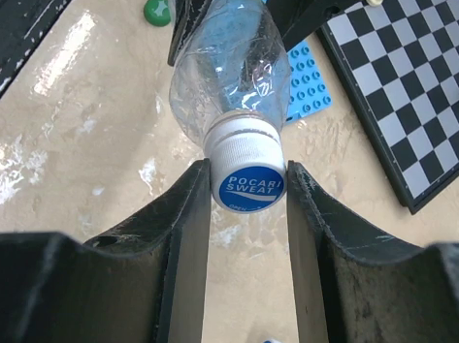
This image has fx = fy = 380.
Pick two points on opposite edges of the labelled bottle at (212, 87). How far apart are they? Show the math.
Actual size ≈ 5.7 cm
Edge pixels: (171, 85), (288, 91)
Apparent size = √((288 − 171)² + (91 − 85)²) = 117 px
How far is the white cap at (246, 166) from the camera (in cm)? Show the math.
Actual size ≈ 3.8 cm
Edge pixels: (236, 115), (255, 211)
Apparent size = √((255 − 236)² + (211 − 115)²) = 98 px
Distance from the camera = focal length × actual size / apparent size = 380 × 3.8 / 98 = 14.7 cm
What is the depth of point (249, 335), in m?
0.368
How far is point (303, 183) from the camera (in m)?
0.123
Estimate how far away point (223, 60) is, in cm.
17.3
